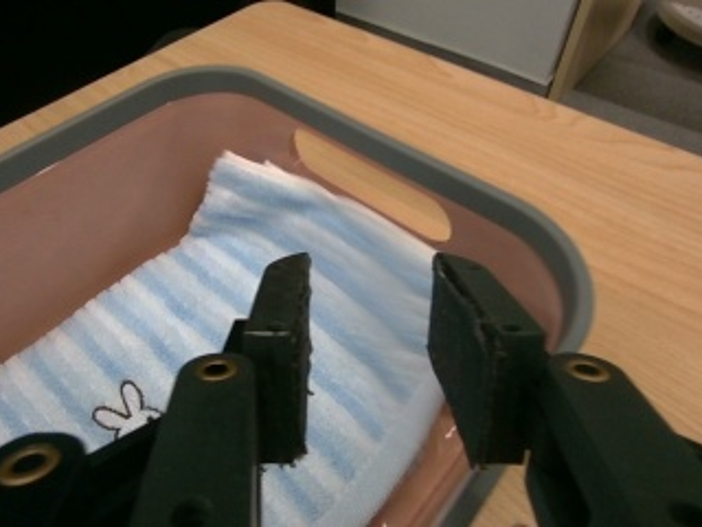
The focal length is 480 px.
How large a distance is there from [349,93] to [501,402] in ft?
1.028

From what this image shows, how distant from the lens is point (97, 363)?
0.189 meters

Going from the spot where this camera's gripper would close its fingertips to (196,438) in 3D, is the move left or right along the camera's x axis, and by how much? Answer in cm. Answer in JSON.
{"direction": "left", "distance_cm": 2.3}

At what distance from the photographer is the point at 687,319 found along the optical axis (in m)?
0.229

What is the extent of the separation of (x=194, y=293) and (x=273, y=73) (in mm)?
228

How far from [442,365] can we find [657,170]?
0.268 metres

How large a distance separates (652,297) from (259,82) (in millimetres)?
211

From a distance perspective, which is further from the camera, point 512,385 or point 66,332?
point 66,332

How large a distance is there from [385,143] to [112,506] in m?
0.141

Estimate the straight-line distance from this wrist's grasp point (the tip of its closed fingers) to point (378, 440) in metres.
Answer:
0.083

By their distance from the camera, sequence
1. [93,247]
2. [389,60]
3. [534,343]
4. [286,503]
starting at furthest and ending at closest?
[389,60]
[93,247]
[286,503]
[534,343]

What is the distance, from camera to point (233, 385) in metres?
0.068

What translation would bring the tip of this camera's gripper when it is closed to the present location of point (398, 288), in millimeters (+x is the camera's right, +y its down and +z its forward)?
(15, 4, 78)

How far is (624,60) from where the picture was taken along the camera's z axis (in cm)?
146.2

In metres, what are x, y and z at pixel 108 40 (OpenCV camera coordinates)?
(-0.688, -0.633, 1.315)

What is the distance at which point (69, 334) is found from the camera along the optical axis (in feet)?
0.648

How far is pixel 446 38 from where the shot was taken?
1.313 m

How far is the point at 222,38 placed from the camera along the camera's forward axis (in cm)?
40.9

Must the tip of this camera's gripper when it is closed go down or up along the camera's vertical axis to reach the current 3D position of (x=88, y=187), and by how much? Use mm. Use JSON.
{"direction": "up", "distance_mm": 39}

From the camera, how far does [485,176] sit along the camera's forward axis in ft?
0.958

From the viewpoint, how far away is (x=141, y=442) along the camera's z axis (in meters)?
0.066

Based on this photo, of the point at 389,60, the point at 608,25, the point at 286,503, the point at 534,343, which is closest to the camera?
the point at 534,343

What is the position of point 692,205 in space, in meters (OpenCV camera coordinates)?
(0.192, -0.033, 0.276)

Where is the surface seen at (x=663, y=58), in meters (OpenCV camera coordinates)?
(0.936, -0.616, 1.460)

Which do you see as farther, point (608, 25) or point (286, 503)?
point (608, 25)

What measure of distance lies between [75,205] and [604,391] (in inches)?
8.08

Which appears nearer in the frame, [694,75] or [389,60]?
[389,60]
